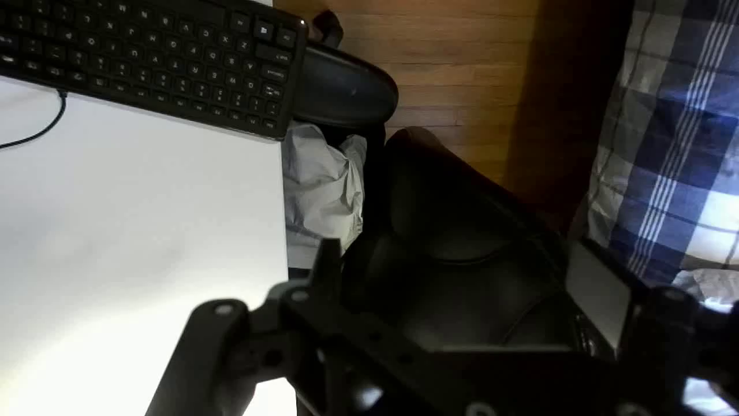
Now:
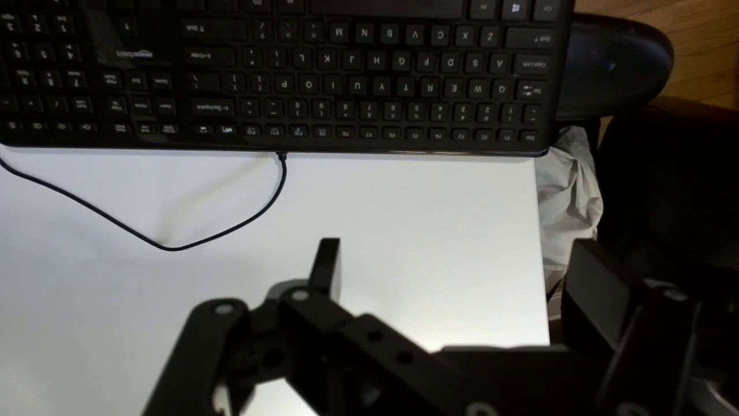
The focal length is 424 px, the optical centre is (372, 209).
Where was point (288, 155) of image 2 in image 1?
[68, 94]
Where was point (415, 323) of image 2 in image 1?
[176, 259]
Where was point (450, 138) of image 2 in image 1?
[209, 111]
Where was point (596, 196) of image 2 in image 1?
[359, 191]
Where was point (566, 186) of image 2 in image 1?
[336, 178]
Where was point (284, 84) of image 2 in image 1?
[68, 35]
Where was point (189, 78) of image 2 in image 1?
out of view
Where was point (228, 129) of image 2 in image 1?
[10, 59]
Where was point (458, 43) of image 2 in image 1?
[219, 43]
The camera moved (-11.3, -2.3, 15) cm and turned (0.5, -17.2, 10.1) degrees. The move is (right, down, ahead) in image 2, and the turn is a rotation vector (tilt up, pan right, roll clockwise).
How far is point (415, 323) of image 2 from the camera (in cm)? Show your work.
Match in image 1: (176, 259)
Lens distortion: small
With the camera's turn undone = (176, 259) rotated by (-0.5, 17.2, -10.1) degrees = (325, 279)
Parallax in x = 325 − 415 = -90 px
Pixels from centre = 325 − 372 = -47 px
Depth = (focal length × move right − pixels from centre × move ahead) ÷ parallax = (424 × (-11.3) − (-47) × 15) ÷ (-90) = (-4791.2 − (-705)) ÷ (-90) = -4086.2 ÷ (-90) = 45.4 cm
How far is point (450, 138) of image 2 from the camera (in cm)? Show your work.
Match in image 1: (209, 111)
Lens distortion: small
With the camera's turn undone = (209, 111) rotated by (-0.5, 17.2, -10.1) degrees = (330, 139)
Parallax in x = 330 − 450 = -120 px
Pixels from centre = 330 − 372 = -42 px
Depth = (focal length × move right − pixels from centre × move ahead) ÷ parallax = (424 × (-11.3) − (-42) × 15) ÷ (-120) = (-4791.2 − (-630)) ÷ (-120) = -4161.2 ÷ (-120) = 34.7 cm
